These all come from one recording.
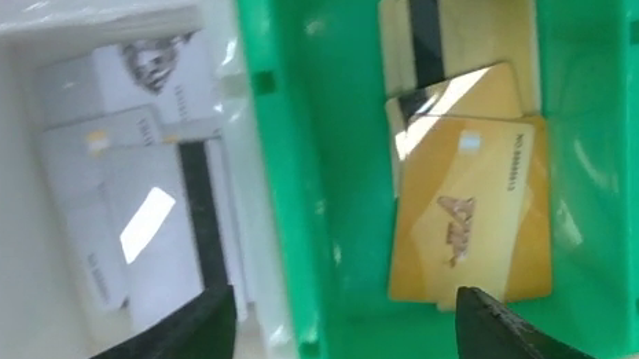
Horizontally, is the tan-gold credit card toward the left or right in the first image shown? right
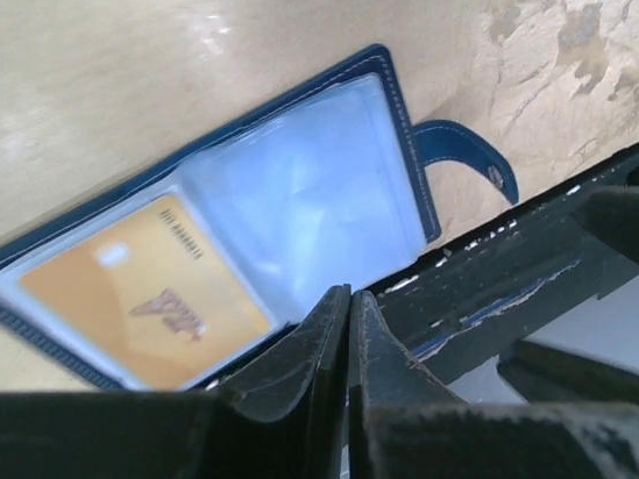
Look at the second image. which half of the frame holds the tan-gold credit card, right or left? left
